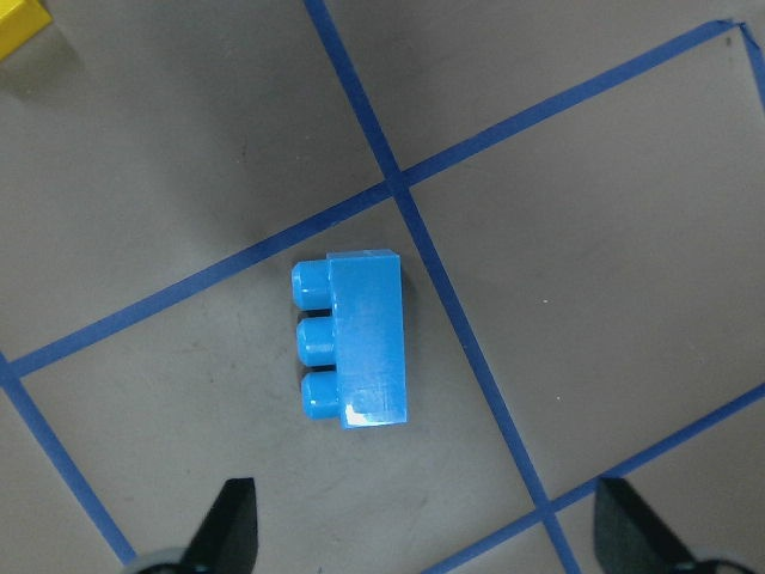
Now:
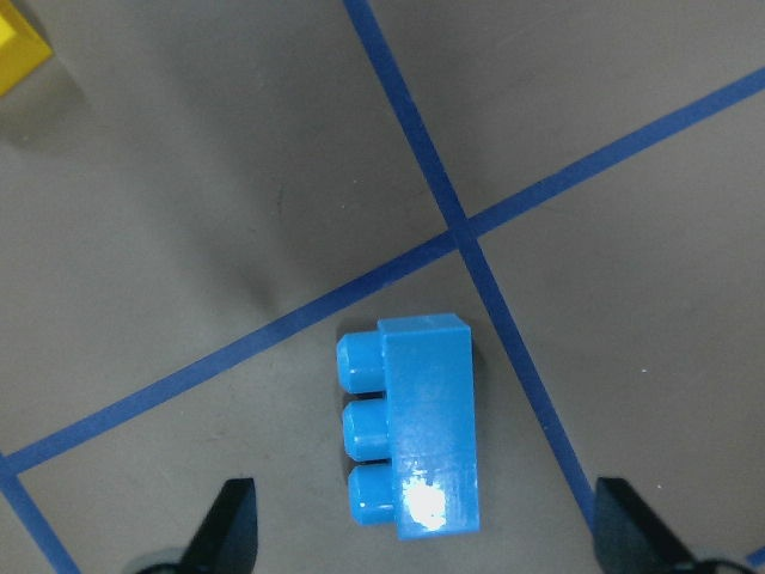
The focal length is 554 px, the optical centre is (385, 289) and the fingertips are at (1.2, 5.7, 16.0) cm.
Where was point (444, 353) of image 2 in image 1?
[378, 276]
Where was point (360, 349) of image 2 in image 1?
[311, 274]
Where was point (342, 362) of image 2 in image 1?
[296, 284]
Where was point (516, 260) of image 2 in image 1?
[441, 206]
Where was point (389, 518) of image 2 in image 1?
[334, 412]
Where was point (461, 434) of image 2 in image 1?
[392, 343]
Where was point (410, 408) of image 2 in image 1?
[351, 322]
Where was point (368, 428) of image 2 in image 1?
[317, 339]
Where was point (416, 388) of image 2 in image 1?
[356, 304]
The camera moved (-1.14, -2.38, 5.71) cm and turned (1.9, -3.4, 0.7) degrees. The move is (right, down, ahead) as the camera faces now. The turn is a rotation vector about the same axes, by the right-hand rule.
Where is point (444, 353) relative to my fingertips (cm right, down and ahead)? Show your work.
Same point in image 1: (378, 276)
Lens distortion: small
Without the rotation = (378, 276) rotated by (-1.9, 3.4, -0.7) degrees = (411, 294)
Shift in y = 294 - 353 = -59 px
Pixels from centre = 294 - 289 = 5 px
Depth = (focal length * move down - pixels from centre * move ahead) / shift = (554 * (-2.38) - 5 * 5.71) / (-59) = (-1318.52 - 28.55) / (-59) = -1347.07 / (-59) = 22.8 cm
Right of the camera = (x - centre x) * depth / focal length = (444 - 385) * 22.8 / 554 = 2.4 cm
Down from the camera = (y - centre y) * depth / focal length = (353 - 289) * 22.8 / 554 = 2.6 cm
Offset = (right, down, depth) - fingertips = (2.4, 2.6, 22.8) - (1.2, 5.7, 16.0) = (1.2, -3.1, 6.8) cm
Between the fingers? no
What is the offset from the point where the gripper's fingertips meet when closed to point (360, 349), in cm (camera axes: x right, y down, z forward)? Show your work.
Same point in image 1: (311, 274)
Lens distortion: small
Without the rotation = (311, 274) rotated by (-1.9, 3.4, -0.7) degrees = (344, 293)
Shift in y = 293 - 349 = -56 px
Pixels from centre = 293 - 289 = 4 px
Depth = (focal length * move down - pixels from centre * move ahead) / shift = (554 * (-2.38) - 4 * 5.71) / (-56) = (-1318.52 - 22.84) / (-56) = -1341.36 / (-56) = 24.0 cm
Right of the camera = (x - centre x) * depth / focal length = (360 - 385) * 24.0 / 554 = -1.1 cm
Down from the camera = (y - centre y) * depth / focal length = (349 - 289) * 24.0 / 554 = 2.6 cm
Offset = (right, down, depth) - fingertips = (-1.1, 2.6, 24.0) - (1.2, 5.7, 16.0) = (-2.3, -3.1, 8.0) cm
Between the fingers? no
